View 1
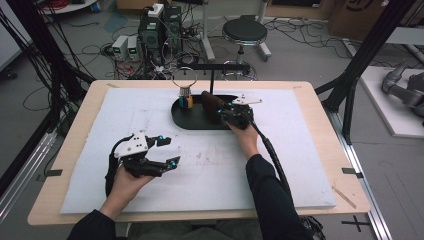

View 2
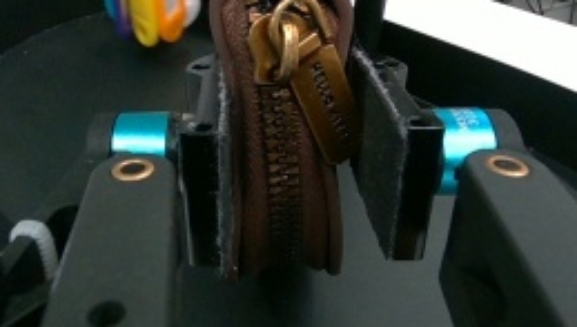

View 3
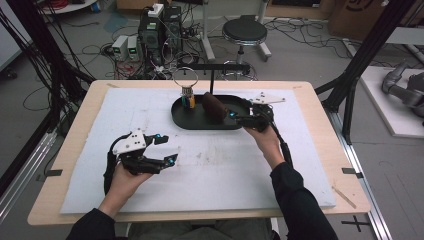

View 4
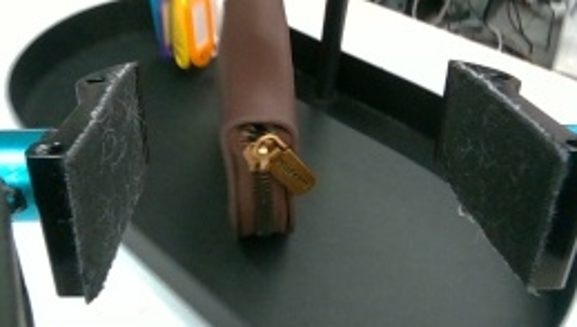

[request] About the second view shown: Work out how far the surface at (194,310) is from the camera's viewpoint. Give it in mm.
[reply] The depth at the surface at (194,310) is 139 mm.
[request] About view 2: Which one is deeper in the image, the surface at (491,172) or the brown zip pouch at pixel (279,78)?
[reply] Given the brown zip pouch at pixel (279,78) and the surface at (491,172), the farther one from the lens is the brown zip pouch at pixel (279,78).
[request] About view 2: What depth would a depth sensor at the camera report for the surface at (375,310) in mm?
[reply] The surface at (375,310) has a depth from the camera of 142 mm.
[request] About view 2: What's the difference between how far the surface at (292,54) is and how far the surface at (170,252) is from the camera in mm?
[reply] The surface at (292,54) is farther from the camera than the surface at (170,252) by 39 mm.
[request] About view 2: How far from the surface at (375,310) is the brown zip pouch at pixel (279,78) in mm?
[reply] The brown zip pouch at pixel (279,78) and the surface at (375,310) sit about 78 mm from each other.
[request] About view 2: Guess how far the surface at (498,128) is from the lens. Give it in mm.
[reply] Looking through the camera, the surface at (498,128) is about 86 mm away.
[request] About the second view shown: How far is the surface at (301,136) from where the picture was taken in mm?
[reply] The image puts the surface at (301,136) at a depth of 103 mm.
